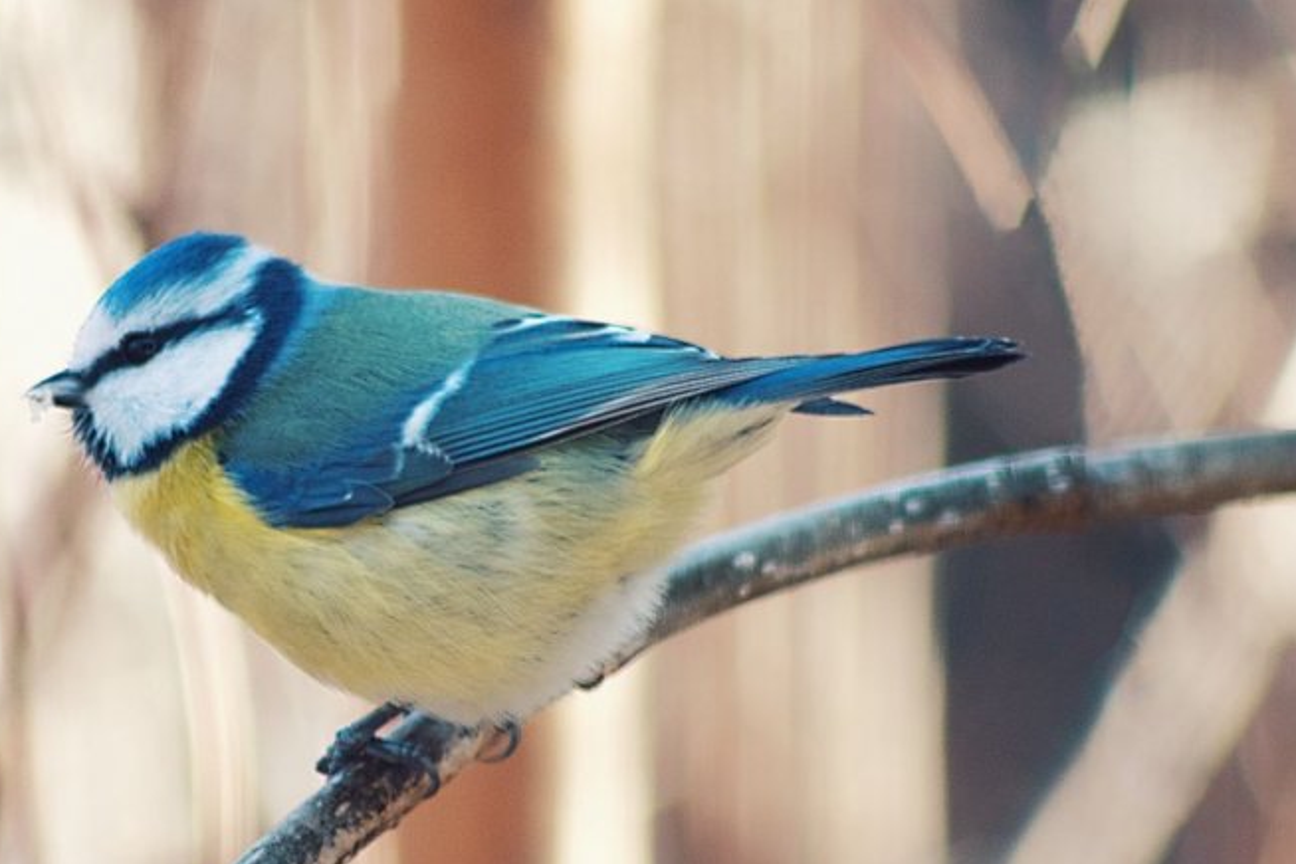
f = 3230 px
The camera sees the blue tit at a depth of 374 mm.
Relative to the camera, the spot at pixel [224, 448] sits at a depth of 381 mm.
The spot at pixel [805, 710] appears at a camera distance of 477 mm.
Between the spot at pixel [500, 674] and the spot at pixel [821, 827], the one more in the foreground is the spot at pixel [500, 674].
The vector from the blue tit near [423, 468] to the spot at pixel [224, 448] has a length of 24 mm.
